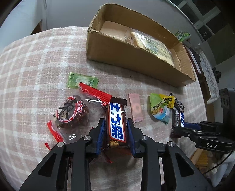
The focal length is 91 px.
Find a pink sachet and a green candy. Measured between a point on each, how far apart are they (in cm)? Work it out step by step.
Pink sachet: pixel (135, 109), depth ≈ 14.8 cm
Green candy: pixel (82, 80), depth ≈ 12.9 cm
Difference across the image ≈ 9.6 cm
Depth difference = 14.8 − 12.9 = 1.9 cm
Straight-line distance = √(difference across the image² + depth difference²) = √(9.6² + 1.9²) = 9.8 cm
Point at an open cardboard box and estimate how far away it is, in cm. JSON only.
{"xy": [136, 57], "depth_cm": 12.4}
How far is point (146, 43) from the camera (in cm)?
15.4
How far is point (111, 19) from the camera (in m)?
0.182
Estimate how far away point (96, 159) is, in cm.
10.8
